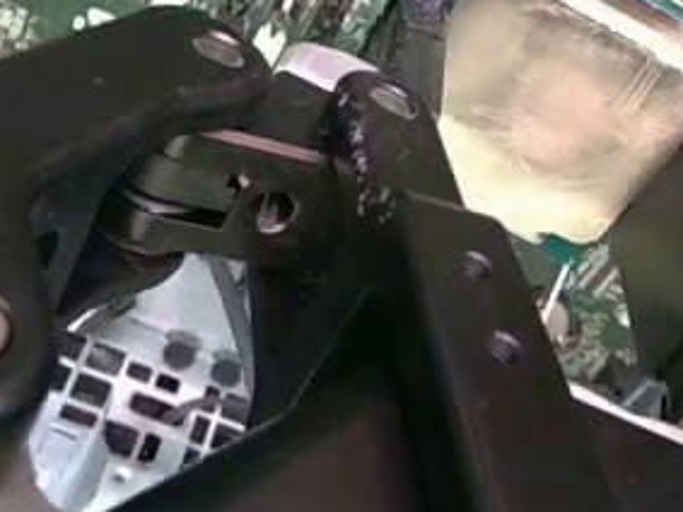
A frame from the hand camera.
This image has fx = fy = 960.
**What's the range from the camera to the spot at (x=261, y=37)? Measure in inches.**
9.1 in

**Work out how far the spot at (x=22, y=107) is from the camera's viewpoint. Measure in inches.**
3.4 in

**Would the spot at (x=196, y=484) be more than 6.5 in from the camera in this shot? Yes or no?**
no

